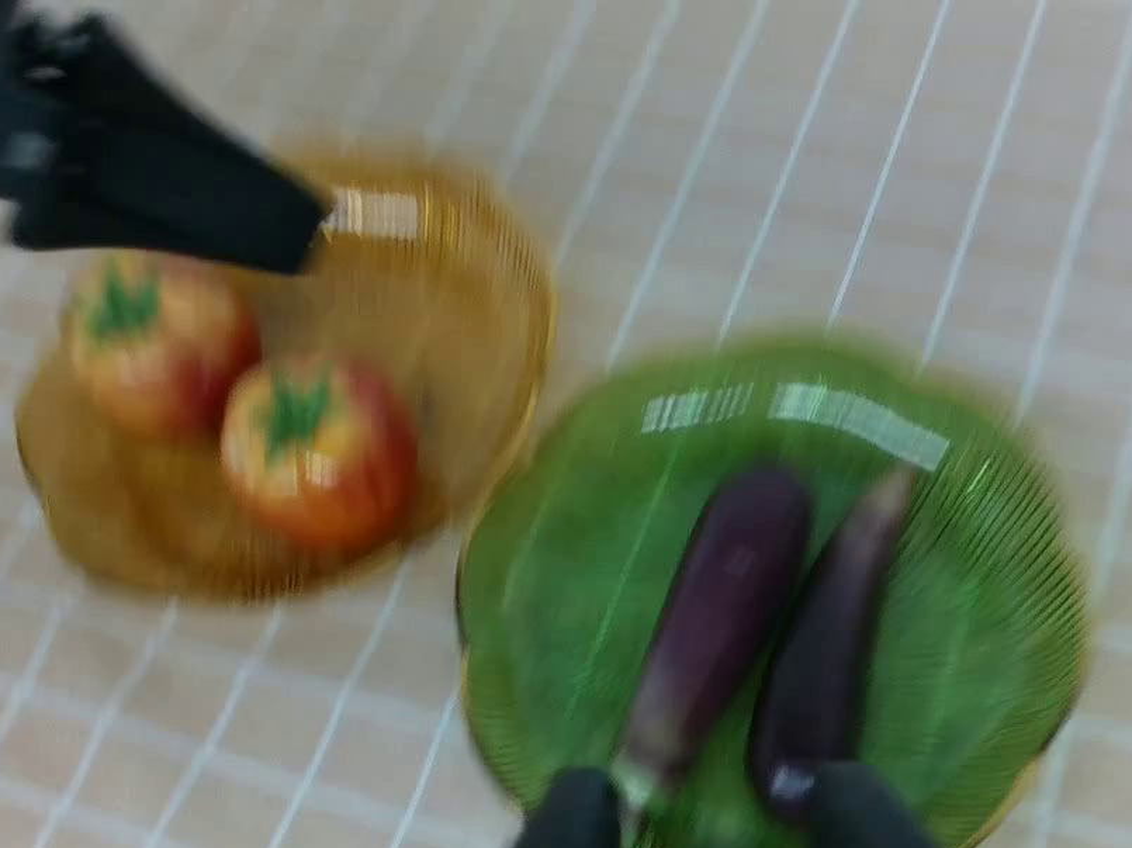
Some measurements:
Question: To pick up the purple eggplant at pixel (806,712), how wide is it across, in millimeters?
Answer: Roughly 30 millimeters.

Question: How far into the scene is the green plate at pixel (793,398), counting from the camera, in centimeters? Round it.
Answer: Roughly 50 centimeters.

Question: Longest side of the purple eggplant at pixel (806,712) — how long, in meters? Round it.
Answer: Roughly 0.12 meters.

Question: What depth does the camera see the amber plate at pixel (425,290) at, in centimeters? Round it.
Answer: Roughly 54 centimeters.

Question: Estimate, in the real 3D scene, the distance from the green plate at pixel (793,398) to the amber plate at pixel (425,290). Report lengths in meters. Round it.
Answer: Roughly 0.16 meters.

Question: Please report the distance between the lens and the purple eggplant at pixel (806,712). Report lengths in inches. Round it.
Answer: Roughly 17 inches.

